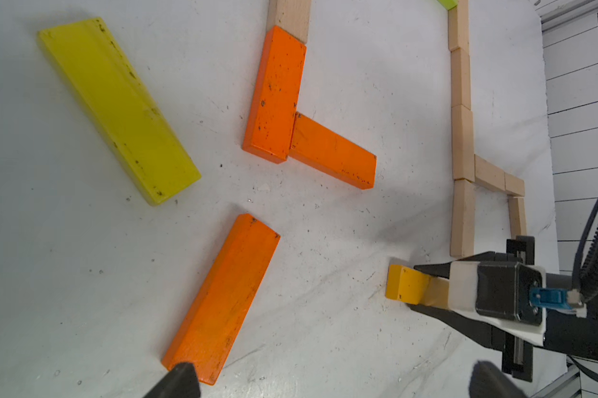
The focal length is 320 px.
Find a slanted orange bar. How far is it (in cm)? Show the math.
Pixel: (203, 342)
Edges: (201, 287), (247, 311)
Apparent span = sqrt((247 - 201)**2 + (311 - 287)**2) = 52 px
True span ~ 3.0 cm
Distance = focal length * true span / apparent span = 320 * 3.0 / 52 = 18.5 cm
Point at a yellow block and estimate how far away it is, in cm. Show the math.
Pixel: (81, 46)
Edges: (94, 122), (145, 88)
Apparent span = sqrt((145 - 94)**2 + (122 - 88)**2) = 61 px
True span ~ 2.9 cm
Distance = focal length * true span / apparent span = 320 * 2.9 / 61 = 15.2 cm
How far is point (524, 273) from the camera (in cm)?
19.0
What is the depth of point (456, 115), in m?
0.406
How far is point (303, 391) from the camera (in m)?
0.232
